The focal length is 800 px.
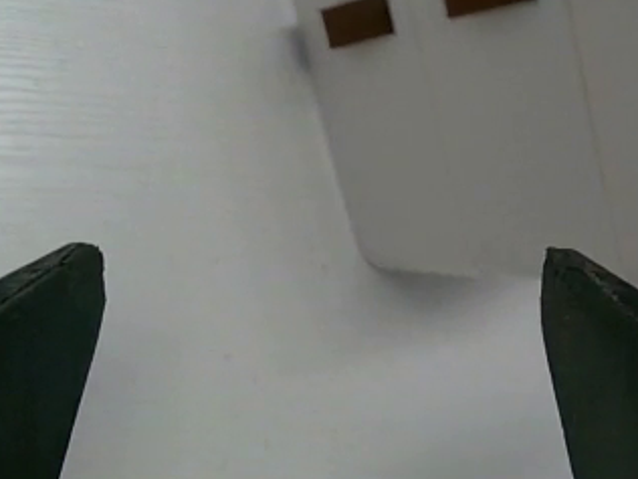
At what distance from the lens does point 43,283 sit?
0.125 m

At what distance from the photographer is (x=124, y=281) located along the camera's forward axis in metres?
0.343

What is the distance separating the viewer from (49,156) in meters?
0.321

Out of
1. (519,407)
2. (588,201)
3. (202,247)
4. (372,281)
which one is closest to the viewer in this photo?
(588,201)

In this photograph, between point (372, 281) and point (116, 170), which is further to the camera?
point (372, 281)

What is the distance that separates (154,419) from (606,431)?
0.270 metres

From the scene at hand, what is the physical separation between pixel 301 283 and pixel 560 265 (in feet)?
0.903

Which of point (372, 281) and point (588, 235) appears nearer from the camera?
point (588, 235)

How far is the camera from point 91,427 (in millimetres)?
335

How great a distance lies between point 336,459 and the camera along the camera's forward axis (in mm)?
421

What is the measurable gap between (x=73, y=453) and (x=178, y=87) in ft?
0.528

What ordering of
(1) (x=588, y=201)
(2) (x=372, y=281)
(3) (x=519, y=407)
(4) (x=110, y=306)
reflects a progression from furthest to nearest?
(3) (x=519, y=407), (2) (x=372, y=281), (4) (x=110, y=306), (1) (x=588, y=201)

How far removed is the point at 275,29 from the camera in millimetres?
391

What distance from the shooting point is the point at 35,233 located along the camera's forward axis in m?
0.318

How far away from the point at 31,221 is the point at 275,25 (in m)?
0.155

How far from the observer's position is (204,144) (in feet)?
1.204

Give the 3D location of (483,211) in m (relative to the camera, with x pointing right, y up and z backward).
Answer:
(0.072, 0.013, -0.345)

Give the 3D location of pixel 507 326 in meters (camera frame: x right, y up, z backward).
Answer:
(0.122, -0.055, -0.515)

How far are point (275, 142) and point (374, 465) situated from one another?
18.4cm

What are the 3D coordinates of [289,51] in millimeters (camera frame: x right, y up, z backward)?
(-15, 95, -397)

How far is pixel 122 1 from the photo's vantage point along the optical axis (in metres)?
0.339

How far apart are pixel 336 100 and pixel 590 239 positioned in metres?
0.146

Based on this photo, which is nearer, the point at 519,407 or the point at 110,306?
the point at 110,306
